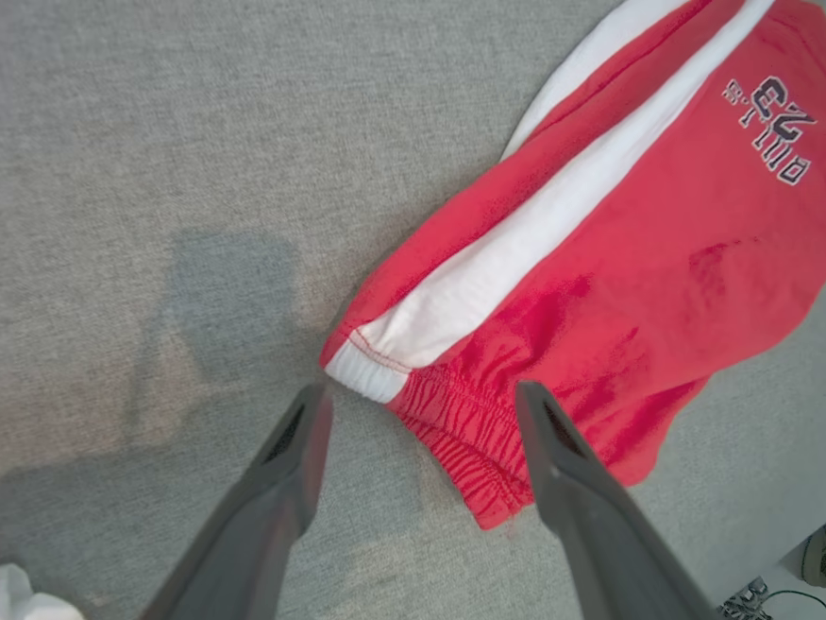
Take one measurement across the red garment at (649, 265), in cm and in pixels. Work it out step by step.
Real size ~ 15.1 cm
Edges: (512, 135), (746, 358)
Size in pixels = sqrt((746 - 512)**2 + (358 - 135)**2) = 323 px
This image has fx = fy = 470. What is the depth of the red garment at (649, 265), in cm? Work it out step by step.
Depth = focal length * real size / size in pixels = 470 * 15.1 / 323 = 22.0 cm
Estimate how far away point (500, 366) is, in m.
0.169
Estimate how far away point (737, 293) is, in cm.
21.3
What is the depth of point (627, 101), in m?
0.194
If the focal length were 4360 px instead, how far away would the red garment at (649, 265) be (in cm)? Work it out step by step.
Depth = focal length * real size / size in pixels = 4360 * 15.1 / 323 = 203.8 cm
